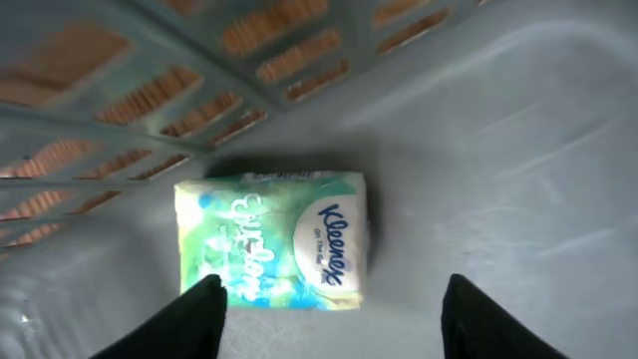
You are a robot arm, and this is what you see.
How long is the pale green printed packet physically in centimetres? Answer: Roughly 7.0 cm.
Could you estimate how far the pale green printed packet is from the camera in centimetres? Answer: Looks like 11.5 cm.
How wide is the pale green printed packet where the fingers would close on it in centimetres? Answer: About 4.8 cm.
